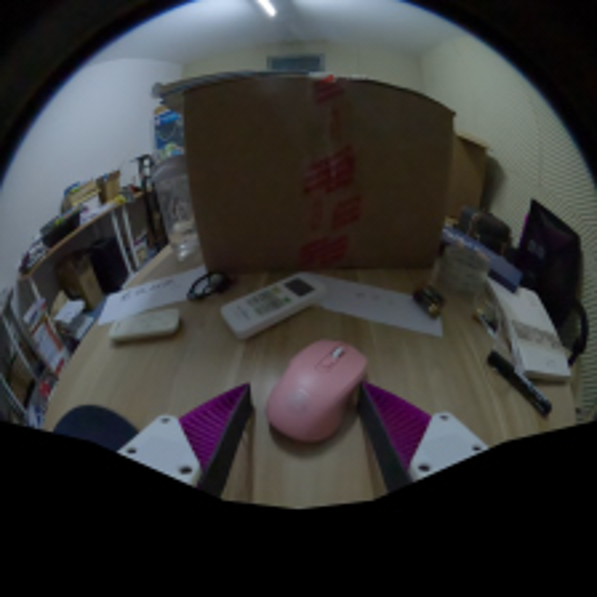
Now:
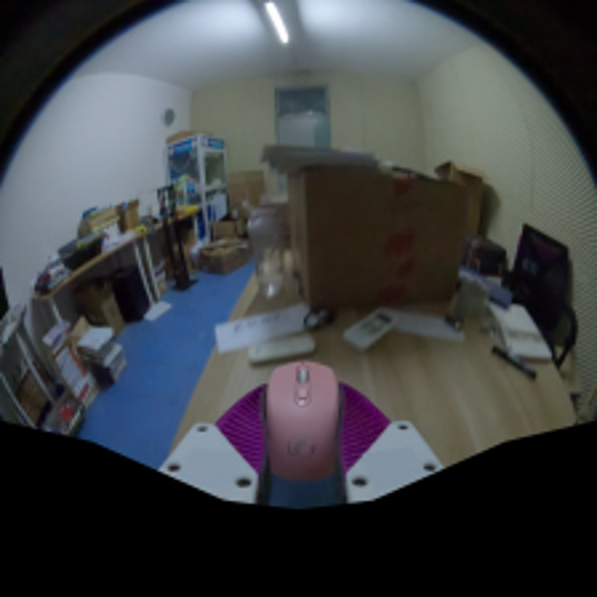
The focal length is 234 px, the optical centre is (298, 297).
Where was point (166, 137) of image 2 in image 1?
[154, 108]
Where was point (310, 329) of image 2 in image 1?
[191, 300]
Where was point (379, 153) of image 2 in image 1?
hidden
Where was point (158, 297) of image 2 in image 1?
[137, 266]
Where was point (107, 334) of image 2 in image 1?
[78, 307]
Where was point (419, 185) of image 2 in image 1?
[359, 89]
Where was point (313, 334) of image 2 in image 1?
[192, 307]
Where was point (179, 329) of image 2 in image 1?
hidden
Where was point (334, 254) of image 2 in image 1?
[225, 193]
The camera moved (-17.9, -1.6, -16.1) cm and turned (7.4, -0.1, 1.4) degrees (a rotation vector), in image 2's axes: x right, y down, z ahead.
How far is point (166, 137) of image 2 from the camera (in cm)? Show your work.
Match in image 1: (154, 108)
Lens distortion: too large to triangulate
Depth by eye ≈ 251.2 cm
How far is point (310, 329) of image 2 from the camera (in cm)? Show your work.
Match in image 1: (191, 300)
Lens distortion: too large to triangulate
Depth by eye ≈ 47.7 cm
